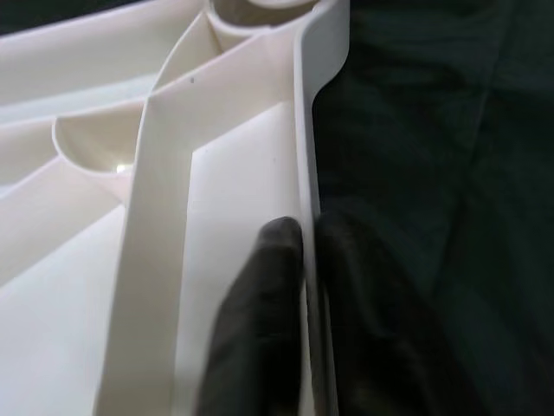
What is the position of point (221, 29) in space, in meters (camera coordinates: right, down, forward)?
(-0.024, -0.073, 0.144)

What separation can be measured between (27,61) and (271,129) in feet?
0.441

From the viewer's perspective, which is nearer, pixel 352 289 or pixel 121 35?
pixel 352 289

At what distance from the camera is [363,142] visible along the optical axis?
131 millimetres

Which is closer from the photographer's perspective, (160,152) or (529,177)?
(529,177)

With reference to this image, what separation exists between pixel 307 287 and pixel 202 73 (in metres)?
0.093

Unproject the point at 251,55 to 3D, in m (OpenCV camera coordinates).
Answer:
(-0.011, -0.056, 0.130)

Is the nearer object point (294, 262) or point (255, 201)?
point (294, 262)

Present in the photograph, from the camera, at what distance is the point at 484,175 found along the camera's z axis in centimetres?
11.1

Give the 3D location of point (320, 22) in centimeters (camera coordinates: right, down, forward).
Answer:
(1.4, -6.6, 12.4)

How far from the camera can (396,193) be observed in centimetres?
11.5

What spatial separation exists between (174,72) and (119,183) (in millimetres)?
53

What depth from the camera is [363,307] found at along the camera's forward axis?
6.2cm

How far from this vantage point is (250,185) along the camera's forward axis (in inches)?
5.44

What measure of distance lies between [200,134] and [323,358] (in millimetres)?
104

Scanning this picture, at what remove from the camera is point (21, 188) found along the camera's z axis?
137mm

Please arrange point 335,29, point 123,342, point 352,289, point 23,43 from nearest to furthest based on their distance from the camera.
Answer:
point 352,289, point 123,342, point 335,29, point 23,43

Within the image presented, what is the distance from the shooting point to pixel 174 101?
137 mm

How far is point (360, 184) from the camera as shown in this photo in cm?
12.4

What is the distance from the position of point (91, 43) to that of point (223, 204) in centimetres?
10.4

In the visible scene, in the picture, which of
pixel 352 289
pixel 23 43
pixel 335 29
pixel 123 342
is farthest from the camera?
pixel 23 43

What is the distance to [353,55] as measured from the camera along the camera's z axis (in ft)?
0.459

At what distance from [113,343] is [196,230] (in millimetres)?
51
